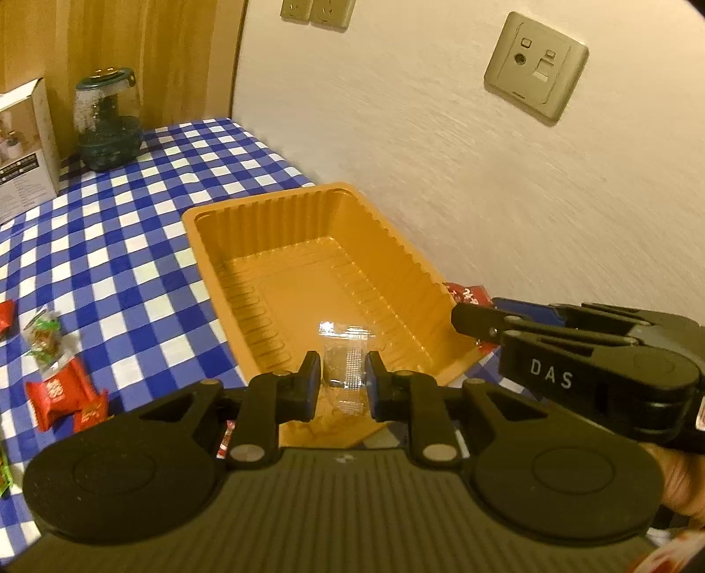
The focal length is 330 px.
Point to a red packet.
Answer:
[57, 392]

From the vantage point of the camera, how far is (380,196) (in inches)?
16.88

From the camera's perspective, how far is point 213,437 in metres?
0.076

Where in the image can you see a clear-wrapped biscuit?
(345, 357)

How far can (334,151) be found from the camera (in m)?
0.461

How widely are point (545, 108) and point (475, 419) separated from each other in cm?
28.5

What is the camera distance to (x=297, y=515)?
0.044 metres

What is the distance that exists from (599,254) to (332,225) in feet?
1.034

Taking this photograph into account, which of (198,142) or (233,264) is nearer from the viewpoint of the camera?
(233,264)

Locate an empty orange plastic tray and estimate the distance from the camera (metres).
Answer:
(410, 265), 0.343 metres

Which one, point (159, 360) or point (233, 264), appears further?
point (233, 264)

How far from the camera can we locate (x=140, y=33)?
0.377 m

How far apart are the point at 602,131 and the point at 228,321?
35.5 centimetres

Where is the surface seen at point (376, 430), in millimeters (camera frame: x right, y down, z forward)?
(22, 102, 204)

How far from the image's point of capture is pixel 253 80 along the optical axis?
546 millimetres

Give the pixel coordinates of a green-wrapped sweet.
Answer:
(43, 333)

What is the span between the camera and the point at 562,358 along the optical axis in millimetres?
94

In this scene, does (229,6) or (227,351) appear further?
(229,6)

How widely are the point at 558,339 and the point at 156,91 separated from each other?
0.704m

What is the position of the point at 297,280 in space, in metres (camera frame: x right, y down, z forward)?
(-0.051, 0.003, 0.367)

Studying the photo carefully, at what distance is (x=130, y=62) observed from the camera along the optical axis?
1.331 ft
